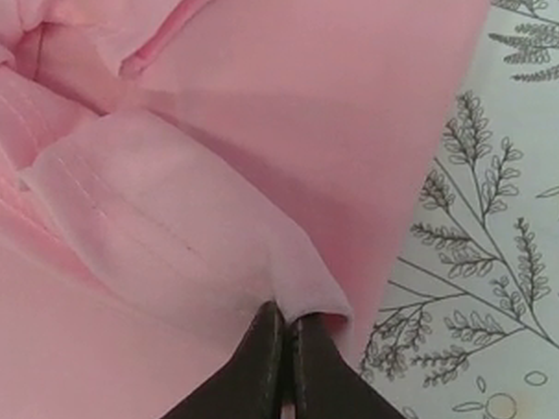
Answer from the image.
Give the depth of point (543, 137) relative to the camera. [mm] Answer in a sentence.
Along the camera's viewing axis, point (543, 137) is 210 mm out.
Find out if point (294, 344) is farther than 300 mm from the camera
no
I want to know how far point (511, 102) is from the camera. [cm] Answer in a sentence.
In camera coordinates, point (511, 102) has a depth of 21.1 cm.
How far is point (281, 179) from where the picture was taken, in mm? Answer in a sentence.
The distance from the camera to point (281, 179) is 219 mm.
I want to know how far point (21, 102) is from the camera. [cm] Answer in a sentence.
In camera coordinates, point (21, 102) has a depth of 20.5 cm.
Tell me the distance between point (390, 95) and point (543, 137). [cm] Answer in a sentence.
Point (390, 95) and point (543, 137) are 4.6 cm apart.
